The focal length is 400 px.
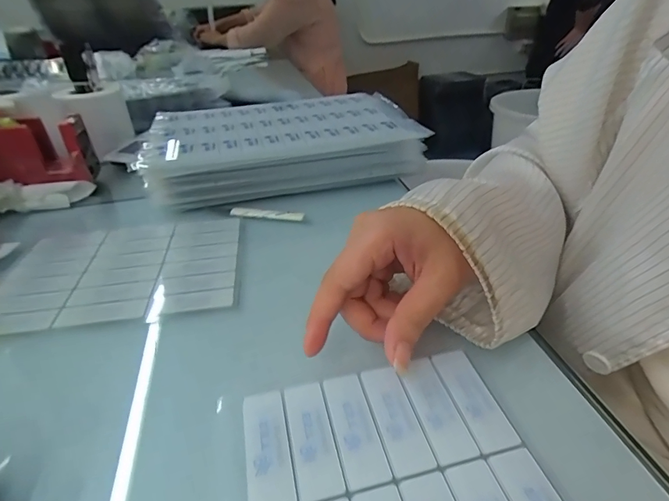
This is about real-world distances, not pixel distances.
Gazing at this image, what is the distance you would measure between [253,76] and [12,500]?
129.9 centimetres

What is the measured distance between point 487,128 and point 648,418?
220.5 centimetres

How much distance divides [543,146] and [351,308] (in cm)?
19.9

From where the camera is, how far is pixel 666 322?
0.715 feet

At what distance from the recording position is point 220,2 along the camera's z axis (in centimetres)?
216.6

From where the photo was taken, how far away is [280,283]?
31.4 centimetres

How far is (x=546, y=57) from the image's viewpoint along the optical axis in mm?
1901

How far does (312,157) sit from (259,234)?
0.322 feet

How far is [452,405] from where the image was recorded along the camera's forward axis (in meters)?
0.211

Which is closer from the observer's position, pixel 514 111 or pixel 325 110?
pixel 325 110

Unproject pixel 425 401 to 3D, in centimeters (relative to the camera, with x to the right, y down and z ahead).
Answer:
(4.9, 8.1, 21.4)

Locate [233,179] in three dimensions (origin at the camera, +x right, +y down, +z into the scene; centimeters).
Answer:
(-10.3, -7.2, 40.7)

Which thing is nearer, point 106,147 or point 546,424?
point 546,424

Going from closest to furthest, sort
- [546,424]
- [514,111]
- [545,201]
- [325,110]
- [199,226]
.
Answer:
[546,424]
[545,201]
[199,226]
[325,110]
[514,111]

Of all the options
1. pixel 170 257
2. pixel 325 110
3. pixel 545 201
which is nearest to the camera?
pixel 545 201

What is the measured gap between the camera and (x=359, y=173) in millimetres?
433

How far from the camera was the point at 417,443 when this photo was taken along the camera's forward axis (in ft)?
0.641

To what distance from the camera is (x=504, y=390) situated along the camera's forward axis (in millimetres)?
233

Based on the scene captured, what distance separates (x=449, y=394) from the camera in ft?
0.712

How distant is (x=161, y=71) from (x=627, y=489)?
1549 millimetres

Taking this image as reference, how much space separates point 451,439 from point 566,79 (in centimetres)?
25.3

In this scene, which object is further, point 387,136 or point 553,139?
point 387,136

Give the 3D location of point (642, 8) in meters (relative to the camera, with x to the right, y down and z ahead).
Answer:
(0.178, -0.140, 0.231)
